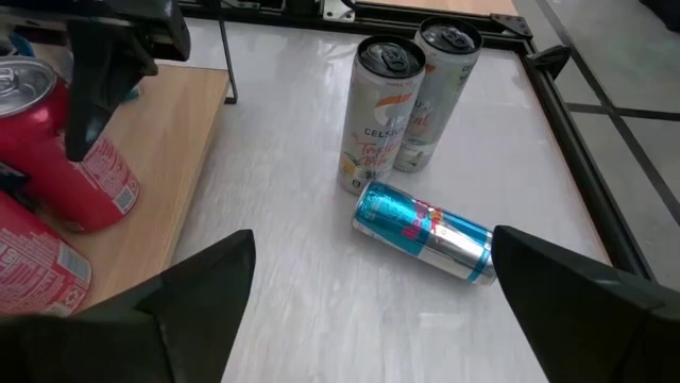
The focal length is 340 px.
How far in the gripper's pointing direction does the silver can at pixel (447, 37) lie beyond the fingertips?
a: 34 centimetres
b: 14 centimetres
c: 22 centimetres
=> c
Hey, is the hand aimed at the silver can at pixel (447, 37) to within about 5 centimetres?
a: No
b: Yes
=> a
